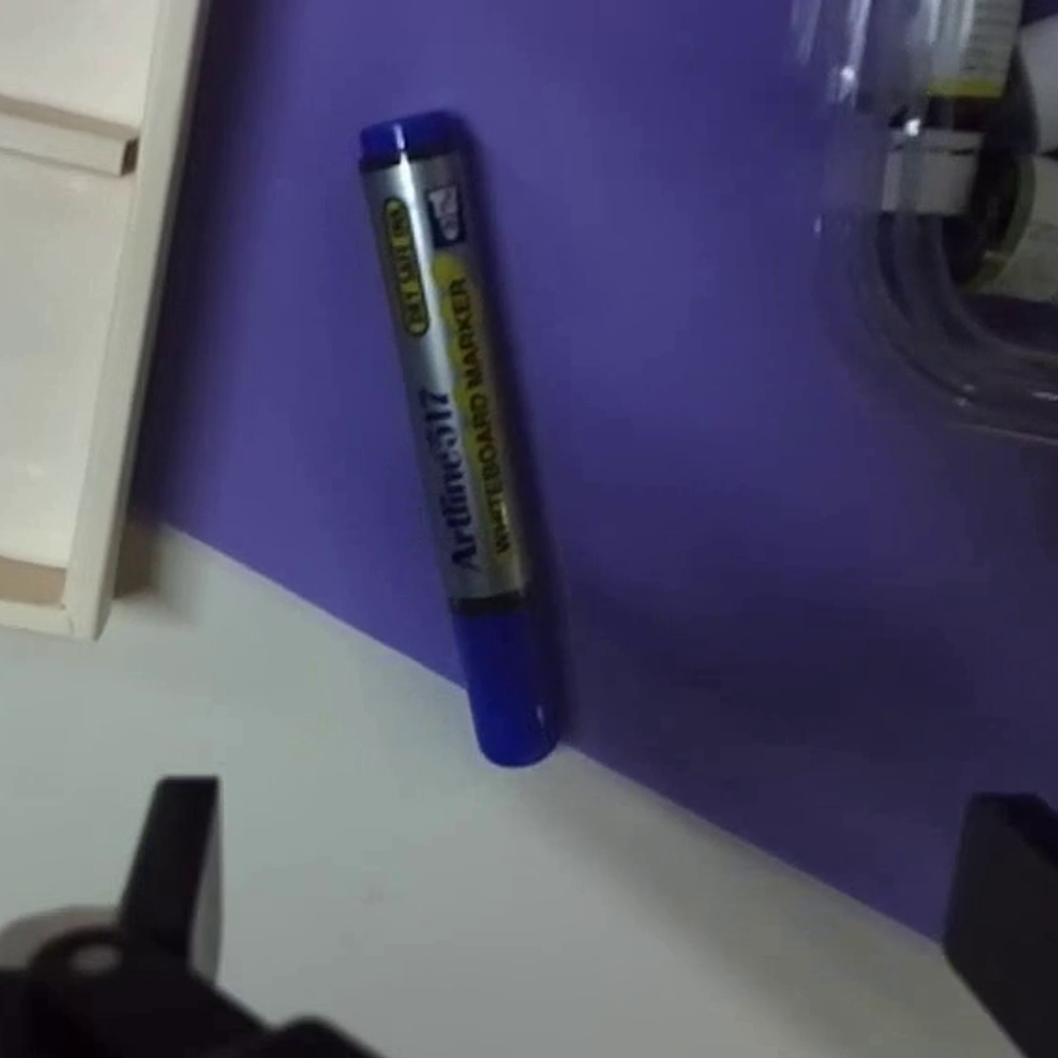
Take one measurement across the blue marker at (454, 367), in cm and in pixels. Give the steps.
Physical size ≈ 12.7 cm
Endpoints: (406, 117), (532, 762)
Size in pixels = √((532 − 406)² + (762 − 117)²) = 657 px
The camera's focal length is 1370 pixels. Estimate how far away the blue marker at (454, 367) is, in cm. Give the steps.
Depth = focal length × physical size / size in pixels = 1370 × 12.7 / 657 = 26.5 cm
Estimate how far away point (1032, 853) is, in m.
0.14
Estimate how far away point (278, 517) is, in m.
0.28
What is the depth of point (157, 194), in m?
0.24
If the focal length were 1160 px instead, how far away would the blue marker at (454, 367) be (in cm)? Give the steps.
Depth = focal length × physical size / size in pixels = 1160 × 12.7 / 657 = 22.4 cm
